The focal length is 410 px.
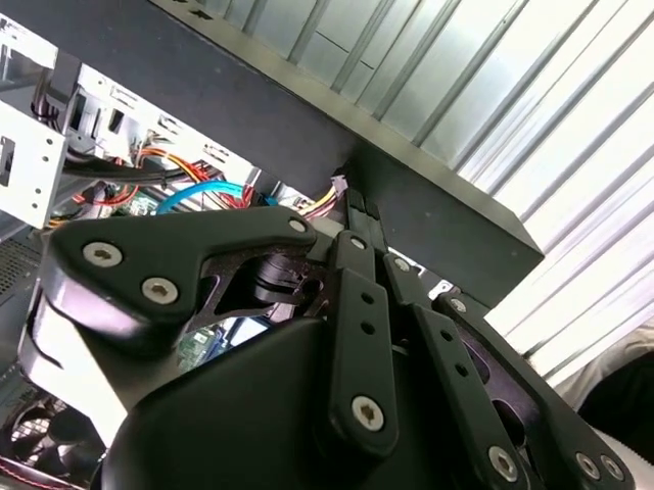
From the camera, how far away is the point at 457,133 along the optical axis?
33.1 cm

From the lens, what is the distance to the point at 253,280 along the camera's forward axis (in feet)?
0.369

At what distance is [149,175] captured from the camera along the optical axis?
11.97 inches

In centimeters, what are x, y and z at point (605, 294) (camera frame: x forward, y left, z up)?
(39.0, -27.3, -5.0)

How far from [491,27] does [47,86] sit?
11.12 inches

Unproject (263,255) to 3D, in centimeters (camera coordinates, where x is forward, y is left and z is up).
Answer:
(10.8, 1.7, -0.3)

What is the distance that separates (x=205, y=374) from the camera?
6.5cm

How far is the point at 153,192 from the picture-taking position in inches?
14.77

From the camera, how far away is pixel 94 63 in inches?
6.29

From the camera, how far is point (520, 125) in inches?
12.71

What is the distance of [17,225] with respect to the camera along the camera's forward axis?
0.252 meters

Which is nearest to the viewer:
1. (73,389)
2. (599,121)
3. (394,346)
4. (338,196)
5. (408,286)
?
(73,389)

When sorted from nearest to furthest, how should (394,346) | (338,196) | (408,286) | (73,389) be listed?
1. (73,389)
2. (394,346)
3. (408,286)
4. (338,196)

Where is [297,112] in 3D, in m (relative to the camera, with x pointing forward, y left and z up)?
(0.162, 0.011, 0.052)

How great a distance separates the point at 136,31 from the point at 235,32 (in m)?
0.050

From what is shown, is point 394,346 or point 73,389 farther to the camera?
point 394,346

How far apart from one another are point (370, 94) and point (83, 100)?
23.9 cm

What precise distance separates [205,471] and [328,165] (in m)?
0.135

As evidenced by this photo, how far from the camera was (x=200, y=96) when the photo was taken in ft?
0.533

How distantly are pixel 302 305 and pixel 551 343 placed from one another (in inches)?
15.82

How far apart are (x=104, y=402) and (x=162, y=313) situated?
1.7cm

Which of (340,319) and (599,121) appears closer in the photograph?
(340,319)

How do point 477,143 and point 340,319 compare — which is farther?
point 477,143
